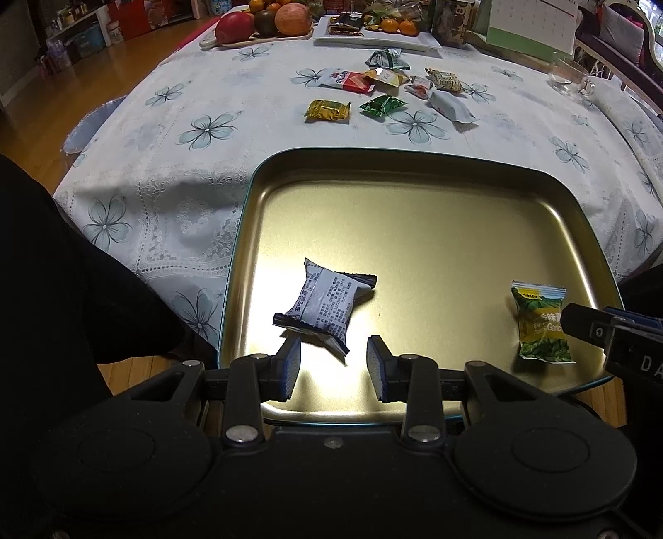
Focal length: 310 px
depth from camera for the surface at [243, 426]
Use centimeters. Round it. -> 6cm
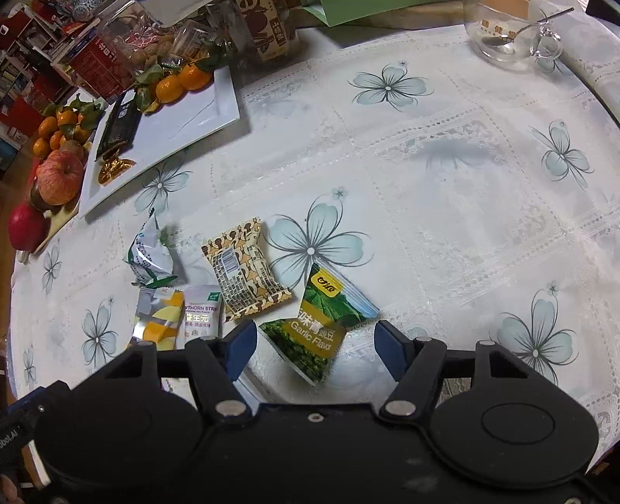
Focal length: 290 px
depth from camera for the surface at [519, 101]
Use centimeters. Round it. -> 21cm
